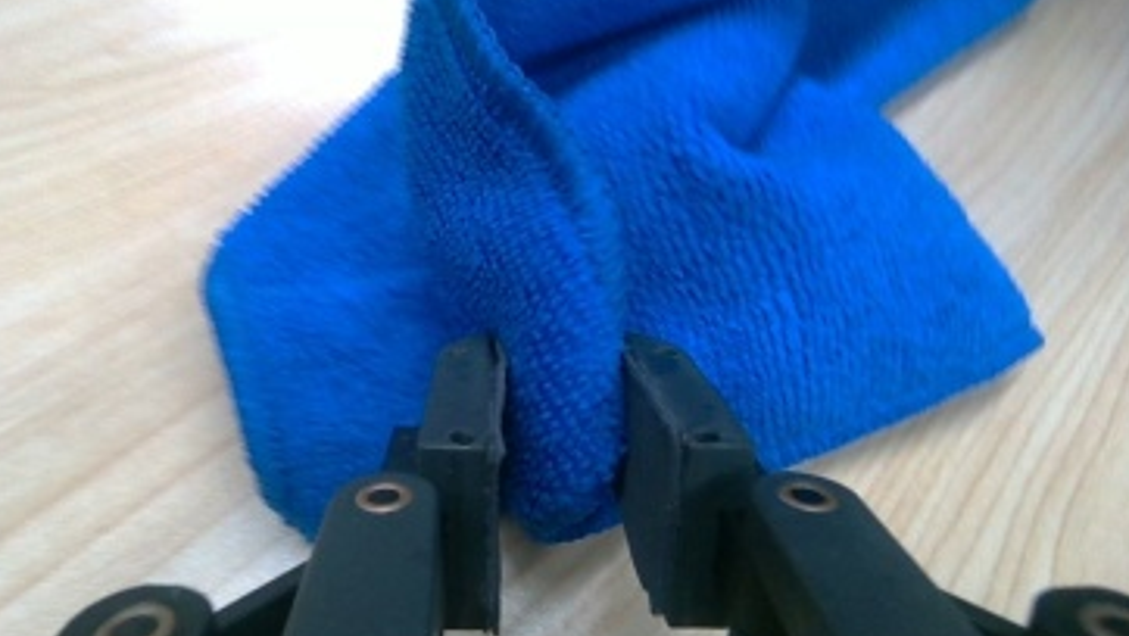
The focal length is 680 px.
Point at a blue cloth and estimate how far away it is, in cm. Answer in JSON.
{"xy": [622, 166], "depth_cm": 12.2}
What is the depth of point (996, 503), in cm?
12.0
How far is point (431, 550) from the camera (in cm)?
6.2
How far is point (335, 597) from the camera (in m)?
0.056
